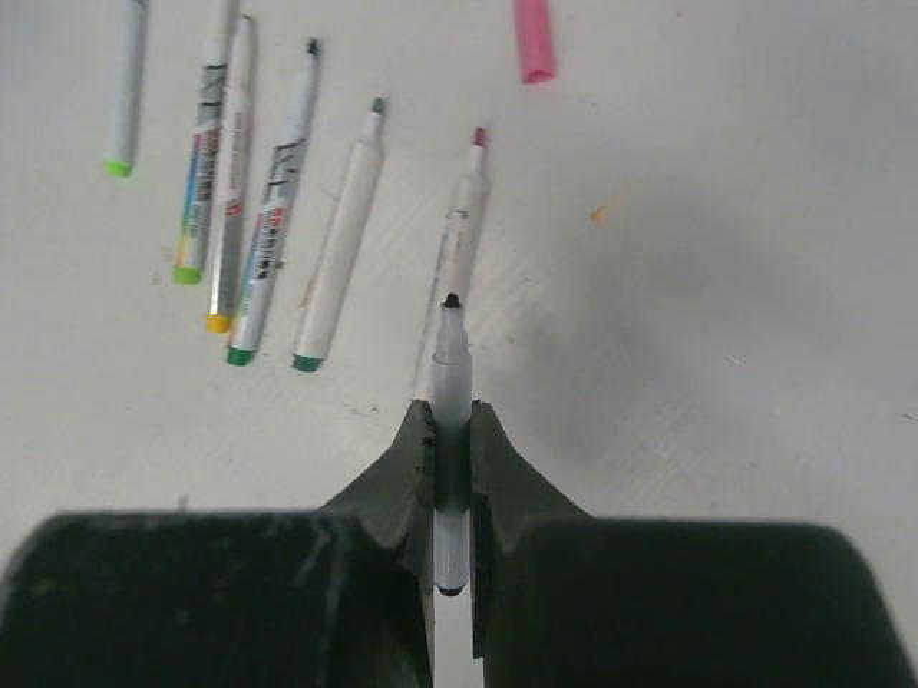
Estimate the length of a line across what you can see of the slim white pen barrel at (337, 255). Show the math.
Actual size ~ 10.0 cm
Edge pixels: (308, 357), (379, 114)
Apparent size = sqrt((379 - 308)**2 + (357 - 114)**2) = 253 px
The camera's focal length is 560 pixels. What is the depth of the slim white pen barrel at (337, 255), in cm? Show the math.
Distance from the camera = focal length * actual size / apparent size = 560 * 10.0 / 253 = 22.1 cm
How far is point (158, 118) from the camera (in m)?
0.24
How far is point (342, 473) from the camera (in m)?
0.23
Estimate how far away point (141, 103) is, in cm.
24.0
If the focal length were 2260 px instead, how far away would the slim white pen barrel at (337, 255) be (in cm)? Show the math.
Distance from the camera = focal length * actual size / apparent size = 2260 * 10.0 / 253 = 89.3 cm
